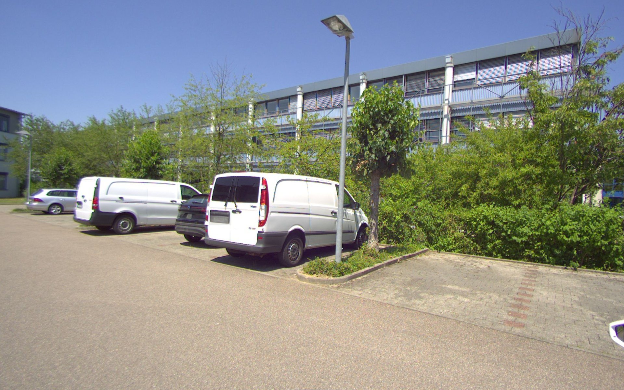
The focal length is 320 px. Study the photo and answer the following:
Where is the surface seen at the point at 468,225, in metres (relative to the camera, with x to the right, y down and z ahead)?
(4.22, 0.74, 8.74)

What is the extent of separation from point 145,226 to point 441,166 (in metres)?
11.2

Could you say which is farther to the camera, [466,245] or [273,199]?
[466,245]

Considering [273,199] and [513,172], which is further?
[513,172]

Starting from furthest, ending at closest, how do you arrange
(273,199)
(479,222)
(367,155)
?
(479,222) > (367,155) > (273,199)

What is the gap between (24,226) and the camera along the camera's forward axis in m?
11.4

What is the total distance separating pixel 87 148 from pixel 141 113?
5531 mm

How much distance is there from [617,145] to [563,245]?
348 cm

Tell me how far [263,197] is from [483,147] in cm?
681

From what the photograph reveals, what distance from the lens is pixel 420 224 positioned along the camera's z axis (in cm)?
982

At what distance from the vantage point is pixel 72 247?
7.83m

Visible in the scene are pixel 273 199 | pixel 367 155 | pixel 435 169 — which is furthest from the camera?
pixel 435 169

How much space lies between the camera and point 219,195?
6608 mm

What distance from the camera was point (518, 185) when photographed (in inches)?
339

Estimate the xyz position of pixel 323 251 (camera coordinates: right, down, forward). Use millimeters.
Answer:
(250, 1344, 8314)

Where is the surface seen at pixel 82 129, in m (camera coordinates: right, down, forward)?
(-20.93, -5.91, 28.91)

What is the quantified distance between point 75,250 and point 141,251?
1495 mm

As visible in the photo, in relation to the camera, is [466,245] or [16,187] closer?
[466,245]

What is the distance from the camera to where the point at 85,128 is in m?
29.0

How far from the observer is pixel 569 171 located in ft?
31.3

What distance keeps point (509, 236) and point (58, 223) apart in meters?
15.7

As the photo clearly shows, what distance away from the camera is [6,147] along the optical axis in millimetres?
37392

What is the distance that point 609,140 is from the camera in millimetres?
9030
